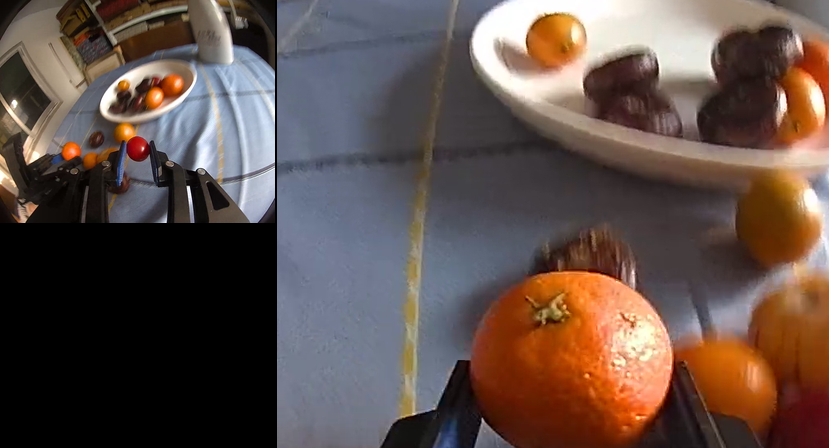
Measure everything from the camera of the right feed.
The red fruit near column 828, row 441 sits 11.0 centimetres from the camera.
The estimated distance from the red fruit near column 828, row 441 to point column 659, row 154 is 12.4 centimetres.
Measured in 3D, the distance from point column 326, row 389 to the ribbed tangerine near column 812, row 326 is 16.4 centimetres.
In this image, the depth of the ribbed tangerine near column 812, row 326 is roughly 14.0 centimetres.
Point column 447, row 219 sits 22.0 centimetres from the camera.
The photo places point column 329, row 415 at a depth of 15.1 centimetres.
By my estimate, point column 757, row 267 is 19.7 centimetres from the camera.
